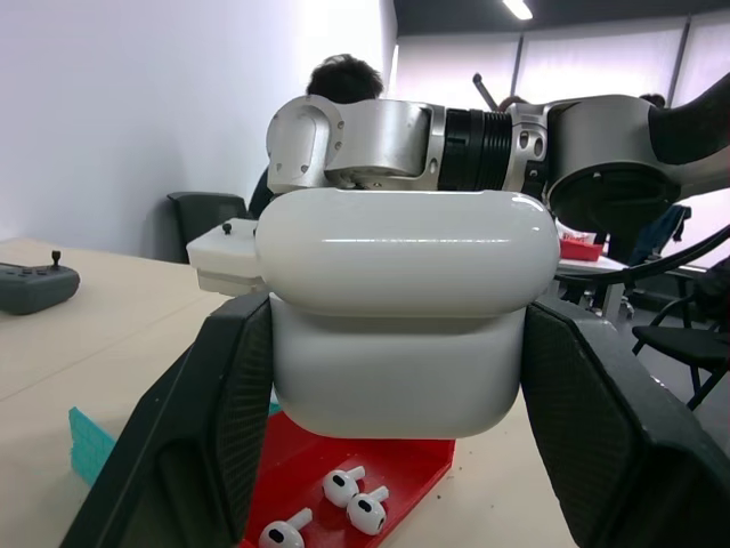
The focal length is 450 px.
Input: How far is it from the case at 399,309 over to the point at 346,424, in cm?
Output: 2.6 centimeters
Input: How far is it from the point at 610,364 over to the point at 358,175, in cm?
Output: 19.0 centimeters
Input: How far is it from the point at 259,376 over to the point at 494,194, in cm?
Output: 5.4 centimeters
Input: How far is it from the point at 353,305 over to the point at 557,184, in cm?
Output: 20.1 centimeters
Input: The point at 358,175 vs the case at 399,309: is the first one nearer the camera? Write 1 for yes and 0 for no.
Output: 0
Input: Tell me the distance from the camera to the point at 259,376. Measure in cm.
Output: 8.0 centimeters
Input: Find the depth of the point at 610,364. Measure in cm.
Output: 6.5 centimeters
